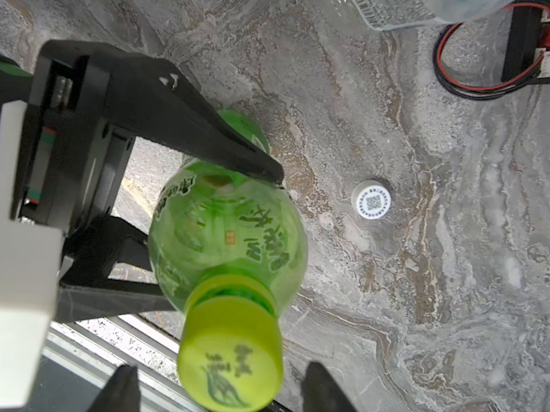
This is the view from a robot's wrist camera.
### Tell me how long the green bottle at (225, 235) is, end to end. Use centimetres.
about 7.5 centimetres

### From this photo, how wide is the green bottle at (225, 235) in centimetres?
about 5.1 centimetres

